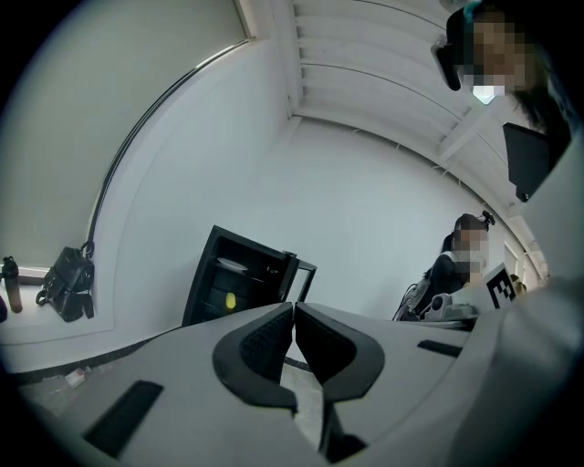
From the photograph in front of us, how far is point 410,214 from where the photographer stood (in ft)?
3.877

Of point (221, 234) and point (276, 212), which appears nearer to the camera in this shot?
point (221, 234)

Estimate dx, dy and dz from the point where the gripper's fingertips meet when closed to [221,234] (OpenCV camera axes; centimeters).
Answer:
(-31.0, -4.7, 43.7)

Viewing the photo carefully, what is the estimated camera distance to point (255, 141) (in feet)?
3.780

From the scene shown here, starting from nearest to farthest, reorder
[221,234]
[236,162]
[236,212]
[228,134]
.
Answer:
[221,234]
[228,134]
[236,162]
[236,212]

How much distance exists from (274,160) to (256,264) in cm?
119.5

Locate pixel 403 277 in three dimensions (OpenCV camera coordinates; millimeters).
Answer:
(1069, 429, 1082)

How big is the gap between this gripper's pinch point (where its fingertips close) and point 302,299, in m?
0.859

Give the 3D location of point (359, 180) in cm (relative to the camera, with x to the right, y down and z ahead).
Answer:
(69.0, -55.3, 129.9)

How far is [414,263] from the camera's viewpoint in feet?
3.583

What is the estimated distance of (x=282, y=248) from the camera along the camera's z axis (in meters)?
1.242

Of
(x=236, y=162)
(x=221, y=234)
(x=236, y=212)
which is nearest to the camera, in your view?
(x=221, y=234)

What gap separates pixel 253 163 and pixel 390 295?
1838mm

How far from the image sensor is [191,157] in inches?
25.50

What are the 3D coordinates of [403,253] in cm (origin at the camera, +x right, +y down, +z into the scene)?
(108.3, 19.4, 112.5)

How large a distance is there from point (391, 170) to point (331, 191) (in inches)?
31.73

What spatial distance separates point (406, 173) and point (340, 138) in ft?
2.915

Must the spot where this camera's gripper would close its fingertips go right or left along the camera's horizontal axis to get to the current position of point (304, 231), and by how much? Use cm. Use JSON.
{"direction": "right", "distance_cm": 10.0}

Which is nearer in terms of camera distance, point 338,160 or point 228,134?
point 228,134

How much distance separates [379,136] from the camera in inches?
54.61

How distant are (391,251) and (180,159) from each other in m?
1.756

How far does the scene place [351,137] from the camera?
1.416m

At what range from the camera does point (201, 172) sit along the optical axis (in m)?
0.763

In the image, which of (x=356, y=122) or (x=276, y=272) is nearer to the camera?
(x=276, y=272)

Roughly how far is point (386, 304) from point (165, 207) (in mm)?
1841

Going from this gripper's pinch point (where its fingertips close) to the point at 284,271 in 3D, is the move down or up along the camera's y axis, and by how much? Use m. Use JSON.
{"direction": "down", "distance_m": 0.119}

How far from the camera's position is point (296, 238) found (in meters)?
1.250
